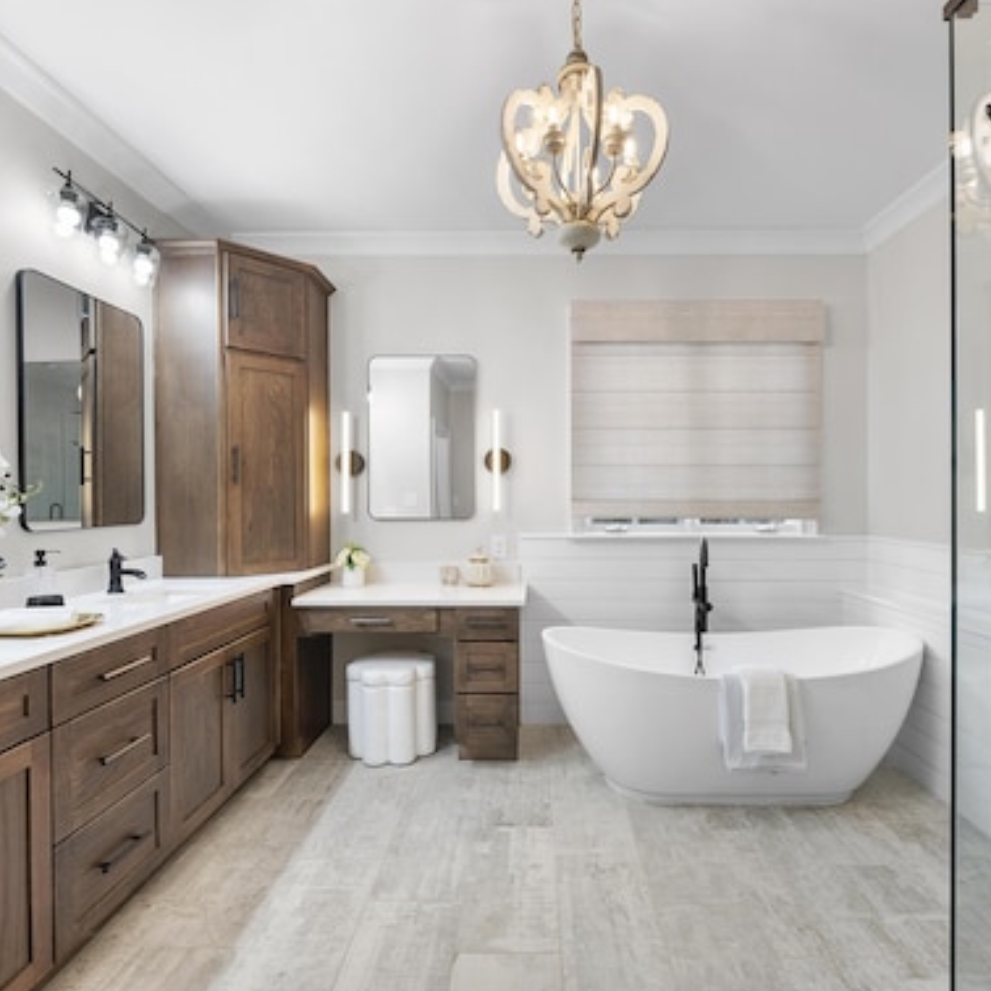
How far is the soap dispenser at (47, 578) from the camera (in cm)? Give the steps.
Endpoints: (45, 549), (45, 607)
Physical size ≈ 20.2 cm
Size in pixels = 607 − 549 = 58 px
Focal length ≈ 710 px
Depth = focal length × physical size / size in pixels = 710 × 20.2 / 58 = 247.3 cm
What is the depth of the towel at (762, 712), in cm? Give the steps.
Endpoints: (764, 669), (768, 756)
Physical size ≈ 32.8 cm
Size in pixels = √((768 − 764)² + (756 − 669)²) = 87 px
Depth = focal length × physical size / size in pixels = 710 × 32.8 / 87 = 267.7 cm
